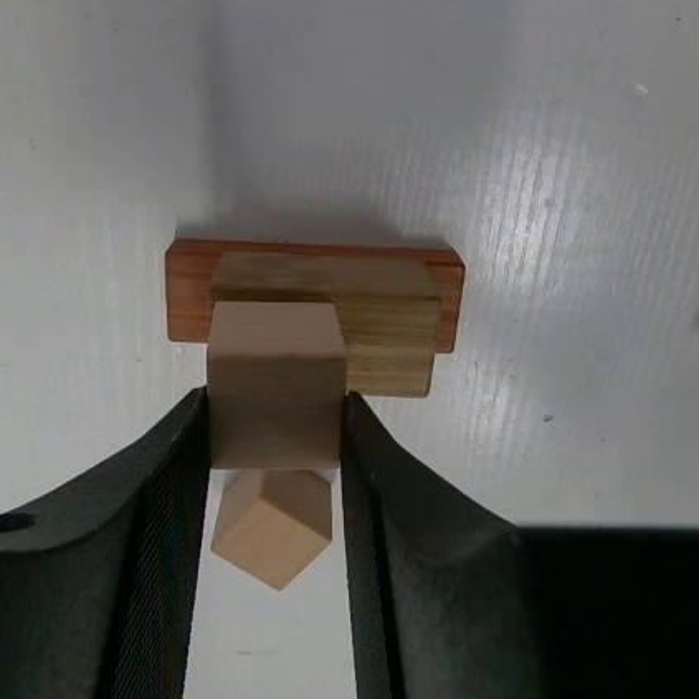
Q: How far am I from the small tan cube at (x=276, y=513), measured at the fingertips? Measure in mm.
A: 75 mm.
